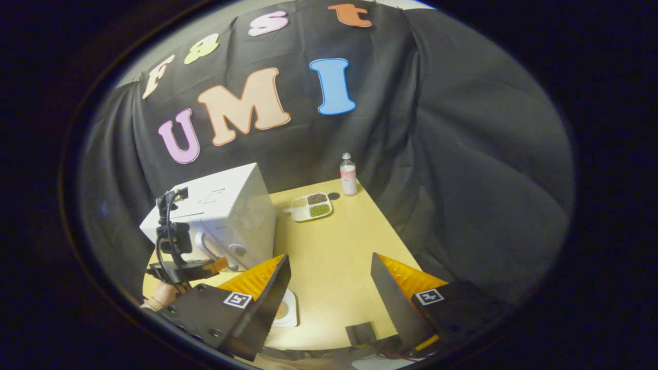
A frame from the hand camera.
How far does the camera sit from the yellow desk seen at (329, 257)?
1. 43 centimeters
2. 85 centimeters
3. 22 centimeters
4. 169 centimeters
1. 43 centimeters
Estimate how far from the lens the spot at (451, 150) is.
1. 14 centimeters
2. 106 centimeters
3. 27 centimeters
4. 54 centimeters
4. 54 centimeters
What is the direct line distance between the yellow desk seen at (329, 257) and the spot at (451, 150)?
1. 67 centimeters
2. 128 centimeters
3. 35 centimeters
1. 67 centimeters
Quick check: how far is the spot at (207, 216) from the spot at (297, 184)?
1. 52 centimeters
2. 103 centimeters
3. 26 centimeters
1. 52 centimeters
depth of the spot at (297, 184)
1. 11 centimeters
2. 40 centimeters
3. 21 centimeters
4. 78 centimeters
4. 78 centimeters
